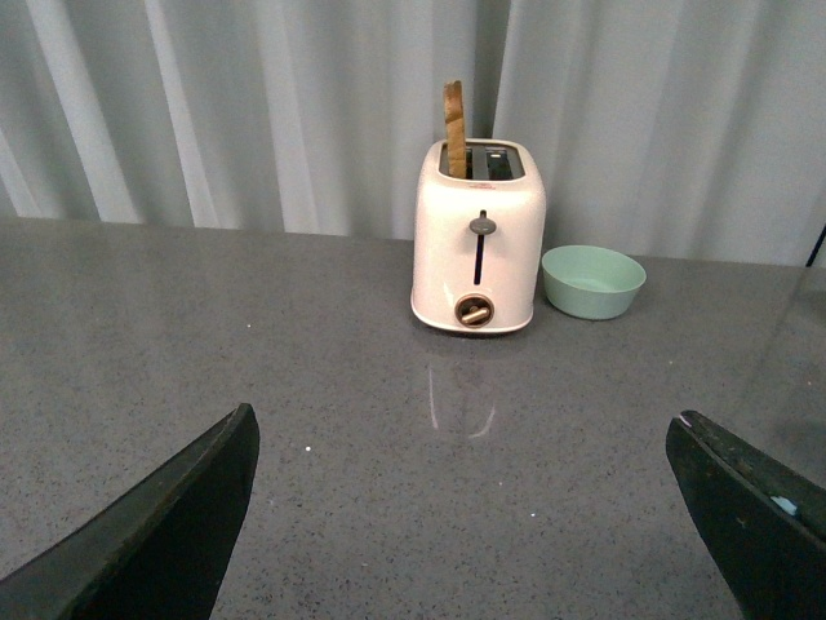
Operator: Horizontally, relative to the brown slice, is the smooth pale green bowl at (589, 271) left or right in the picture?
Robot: right
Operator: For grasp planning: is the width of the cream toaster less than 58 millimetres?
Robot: nope
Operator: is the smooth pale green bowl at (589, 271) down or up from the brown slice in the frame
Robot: down
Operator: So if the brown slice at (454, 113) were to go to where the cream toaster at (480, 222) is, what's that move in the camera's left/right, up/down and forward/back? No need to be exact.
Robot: 19 millimetres to the right, 121 millimetres down and 53 millimetres back
